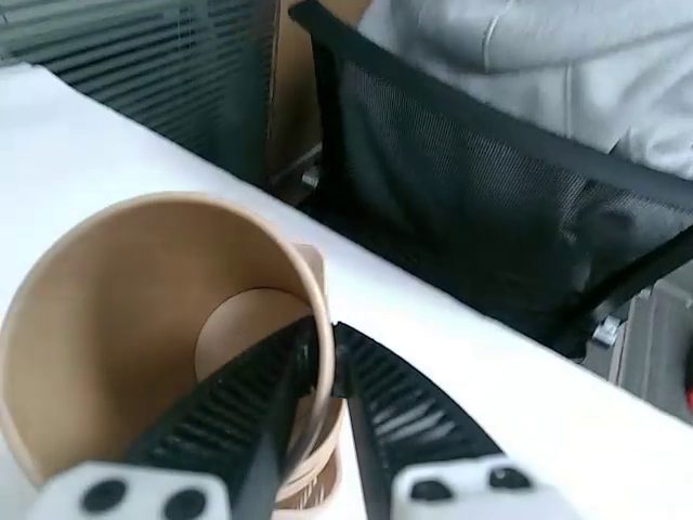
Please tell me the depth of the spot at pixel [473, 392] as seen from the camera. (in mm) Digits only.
414
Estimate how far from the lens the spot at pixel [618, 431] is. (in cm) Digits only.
41.0
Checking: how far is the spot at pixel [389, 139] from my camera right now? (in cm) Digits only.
54.7
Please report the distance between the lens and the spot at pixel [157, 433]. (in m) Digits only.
0.089
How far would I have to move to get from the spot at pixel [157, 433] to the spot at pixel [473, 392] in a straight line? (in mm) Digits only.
365
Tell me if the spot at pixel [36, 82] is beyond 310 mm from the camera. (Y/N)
Y
